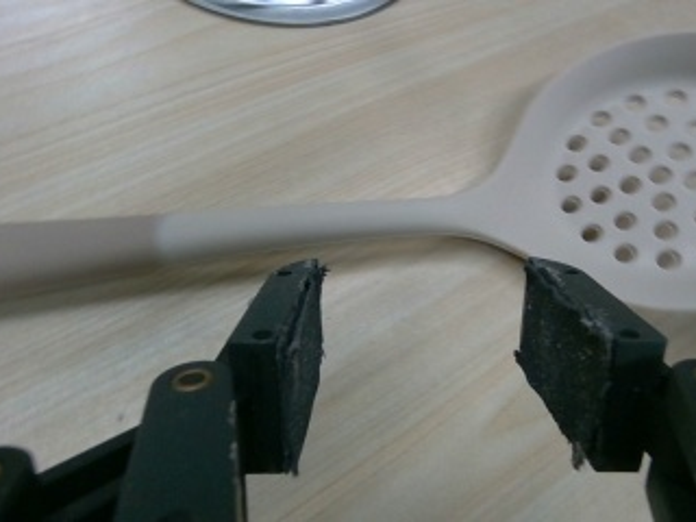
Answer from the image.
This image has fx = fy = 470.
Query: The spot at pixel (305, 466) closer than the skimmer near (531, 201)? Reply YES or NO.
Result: YES
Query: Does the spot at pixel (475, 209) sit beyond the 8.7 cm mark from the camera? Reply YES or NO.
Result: YES
